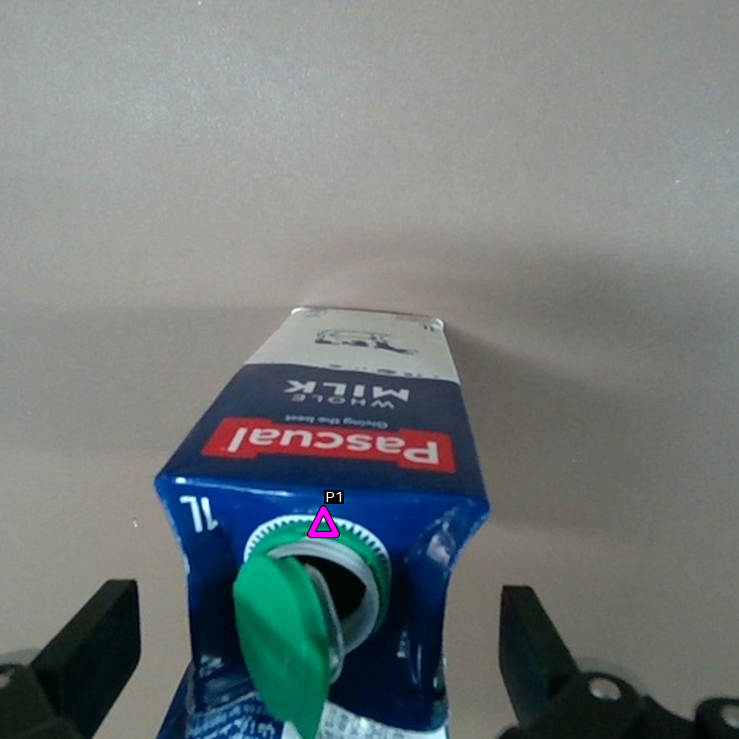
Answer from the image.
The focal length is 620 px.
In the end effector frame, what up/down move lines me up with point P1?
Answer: You need 1.5 inches up.
